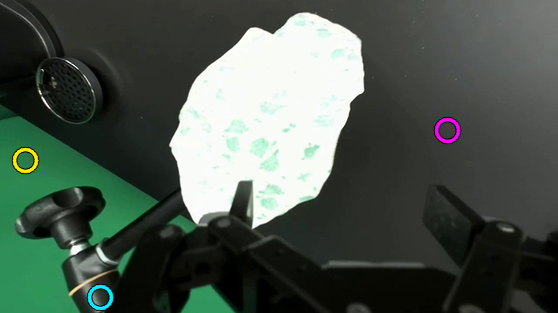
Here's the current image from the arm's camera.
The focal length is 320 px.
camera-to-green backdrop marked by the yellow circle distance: 0.694 m
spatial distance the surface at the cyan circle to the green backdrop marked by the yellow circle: 0.587 m
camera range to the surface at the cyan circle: 0.276 m
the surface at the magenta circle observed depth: 0.369 m
